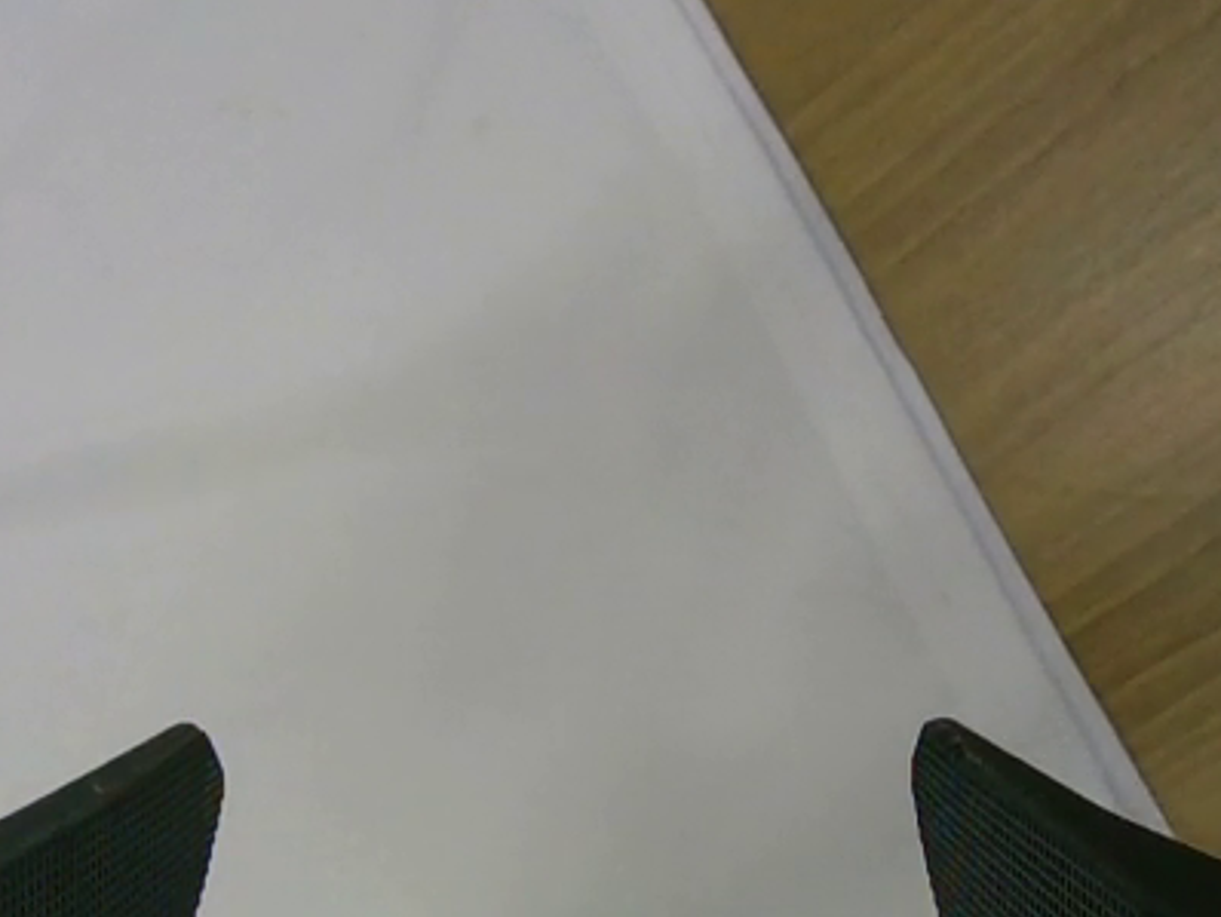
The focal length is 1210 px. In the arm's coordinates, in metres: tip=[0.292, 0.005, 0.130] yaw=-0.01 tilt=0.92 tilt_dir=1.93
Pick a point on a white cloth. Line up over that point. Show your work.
White cloth: pixel (274, 302)
Spot straight below the gripper: (819, 666)
Gap right in the image ≈ -0.141 m
Gap up in the image ≈ 0.090 m
Image right, in the arm's axes = (cos(yaw), sin(yaw)) = (cos(-0.01), sin(-0.01)) = (1.000, -0.010)
Image up, in the arm's axes = (-sin(yaw), cos(yaw)) = (0.010, 1.000)
Move = gap right × image right + gap up × image up = -0.141 × (1.000, -0.010) + 0.090 × (0.010, 1.000) = (-0.140, 0.091) m
Target = tip + move = (0.292, 0.005) + (-0.140, 0.091) = (0.152, 0.096) m
Length of the move = √((-0.140)² + 0.091²) = 0.167 m
Lined up to begin with (within 0.02 m)? 0.167 ≥ 0.02, so no
